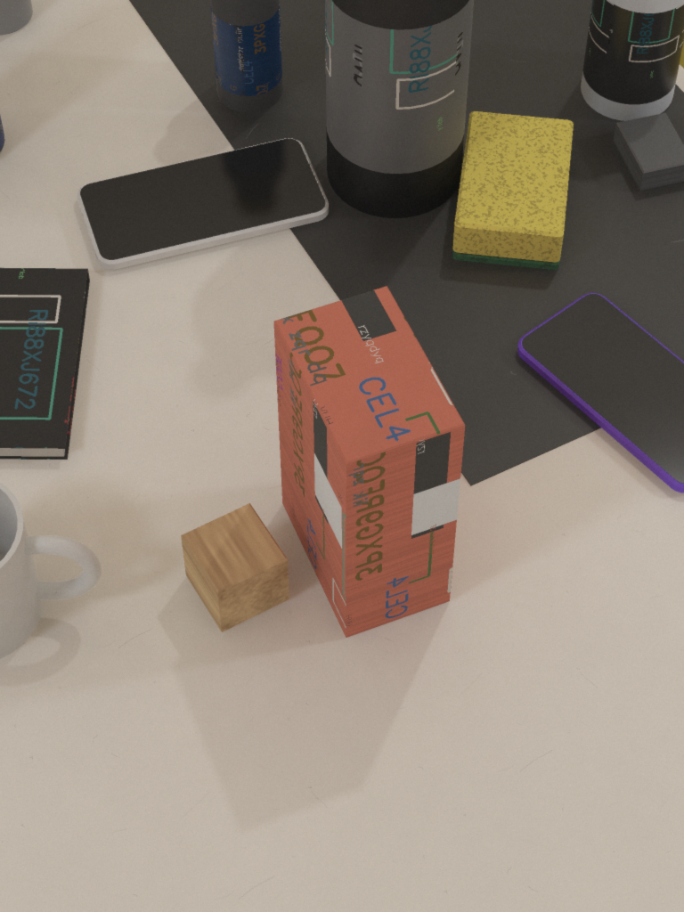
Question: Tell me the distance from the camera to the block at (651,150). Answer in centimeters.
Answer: That's 118.4 cm.

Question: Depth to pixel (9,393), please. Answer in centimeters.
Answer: 107.6 cm, roughly.

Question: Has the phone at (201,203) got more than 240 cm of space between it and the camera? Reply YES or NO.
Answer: NO.

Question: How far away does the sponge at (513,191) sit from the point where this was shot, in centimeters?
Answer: 114.2 cm or so.

